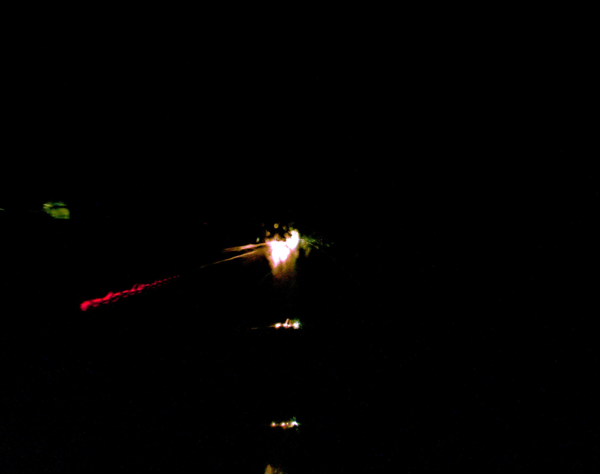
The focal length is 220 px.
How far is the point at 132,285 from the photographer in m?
3.02

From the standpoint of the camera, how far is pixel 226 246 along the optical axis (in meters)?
18.4

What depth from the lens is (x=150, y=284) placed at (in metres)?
3.29

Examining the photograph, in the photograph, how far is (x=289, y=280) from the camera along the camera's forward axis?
25.9 ft

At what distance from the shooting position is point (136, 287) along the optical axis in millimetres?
3052

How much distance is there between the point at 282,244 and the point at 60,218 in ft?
89.9

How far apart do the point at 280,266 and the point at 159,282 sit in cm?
855

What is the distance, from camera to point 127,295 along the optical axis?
9.33 ft

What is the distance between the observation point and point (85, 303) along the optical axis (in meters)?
2.34

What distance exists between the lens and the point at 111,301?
2.63 metres

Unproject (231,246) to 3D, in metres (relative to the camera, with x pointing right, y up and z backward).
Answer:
(-6.42, -0.94, -19.86)

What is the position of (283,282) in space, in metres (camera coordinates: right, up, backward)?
(-0.69, -1.58, -7.64)

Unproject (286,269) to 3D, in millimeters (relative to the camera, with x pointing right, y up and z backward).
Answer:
(-833, -1572, -10661)

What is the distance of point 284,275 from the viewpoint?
8.98 meters
